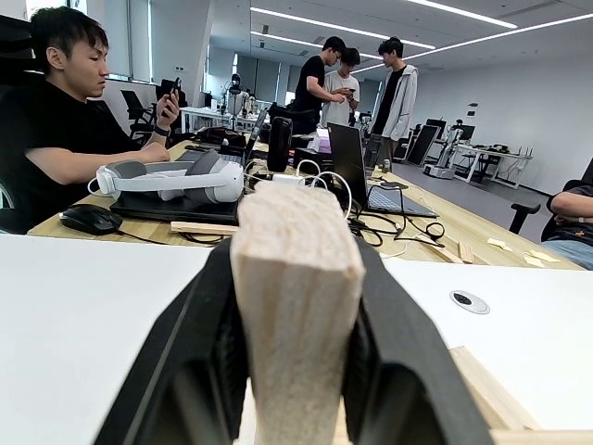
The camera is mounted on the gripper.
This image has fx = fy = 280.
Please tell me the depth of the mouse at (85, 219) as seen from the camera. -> I'd say 477 mm.
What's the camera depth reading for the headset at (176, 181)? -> About 545 mm from the camera.
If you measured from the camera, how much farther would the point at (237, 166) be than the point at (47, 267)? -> Estimated 257 mm.
